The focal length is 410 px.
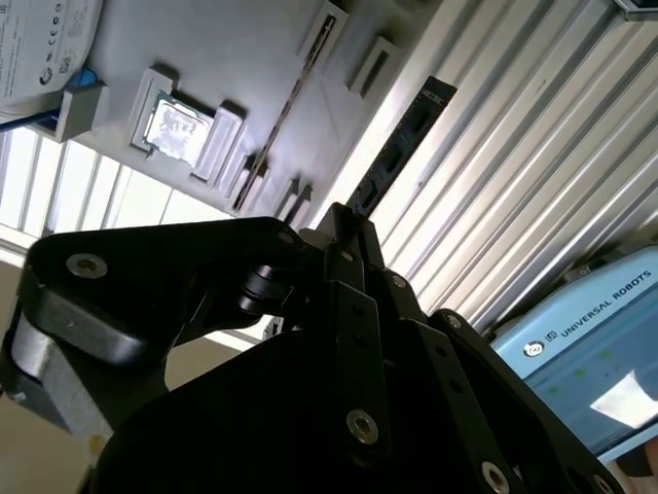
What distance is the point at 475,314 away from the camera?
367 millimetres

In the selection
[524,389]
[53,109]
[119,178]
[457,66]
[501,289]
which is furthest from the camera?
[501,289]

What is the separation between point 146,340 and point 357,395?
0.036 m

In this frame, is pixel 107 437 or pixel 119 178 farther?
pixel 119 178

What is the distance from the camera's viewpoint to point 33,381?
7.5 cm

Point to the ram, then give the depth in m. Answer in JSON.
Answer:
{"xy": [403, 139], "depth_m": 0.142}

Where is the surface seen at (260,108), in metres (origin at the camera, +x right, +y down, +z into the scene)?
(-0.045, -0.091, 0.269)

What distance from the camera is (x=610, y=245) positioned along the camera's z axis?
334mm

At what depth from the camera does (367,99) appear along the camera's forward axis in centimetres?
26.8

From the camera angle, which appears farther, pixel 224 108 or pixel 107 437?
pixel 224 108

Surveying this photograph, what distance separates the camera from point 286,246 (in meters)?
0.106

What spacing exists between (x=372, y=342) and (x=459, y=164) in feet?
0.805

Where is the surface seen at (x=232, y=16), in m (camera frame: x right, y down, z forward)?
(-0.057, -0.138, 0.243)

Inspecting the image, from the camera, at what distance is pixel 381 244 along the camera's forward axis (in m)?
0.330

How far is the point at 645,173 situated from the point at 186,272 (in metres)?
0.353

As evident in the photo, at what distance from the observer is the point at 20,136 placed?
0.279m

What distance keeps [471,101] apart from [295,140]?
0.403ft

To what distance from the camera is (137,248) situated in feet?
0.267
